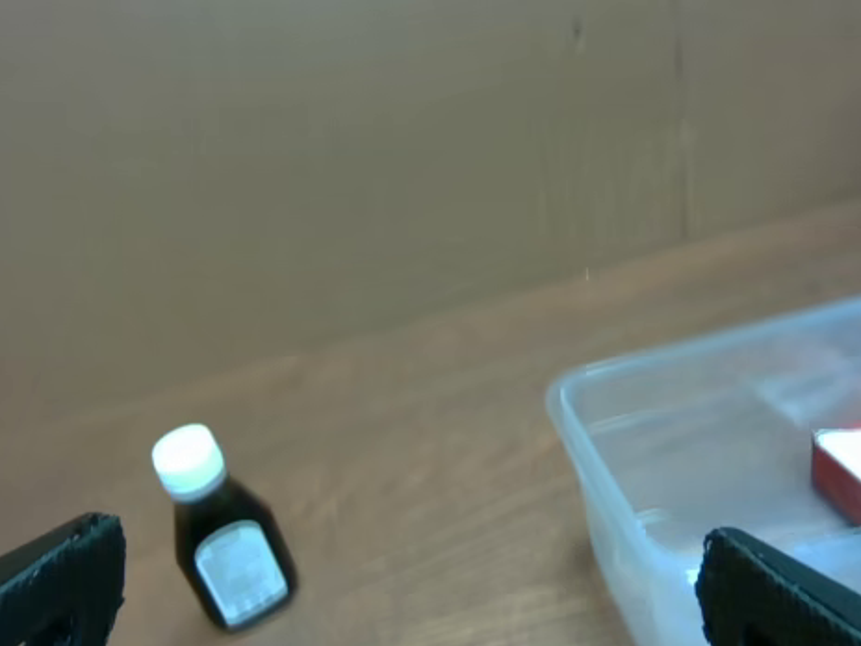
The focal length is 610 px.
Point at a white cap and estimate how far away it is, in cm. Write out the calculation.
Position in the image: (188, 455)
Edge pixels: (173, 430), (205, 495)
Size in the image = sqrt((205 - 173)^2 + (495 - 430)^2) = 72 px
Physical size ≈ 3.7 cm
Distance from the camera = focal length * physical size / size in the image = 610 * 3.7 / 72 = 31.3 cm
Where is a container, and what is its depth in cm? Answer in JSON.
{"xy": [687, 418], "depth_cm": 31.7}
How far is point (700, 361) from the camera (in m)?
0.30
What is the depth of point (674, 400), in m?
0.31
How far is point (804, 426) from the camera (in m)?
0.34
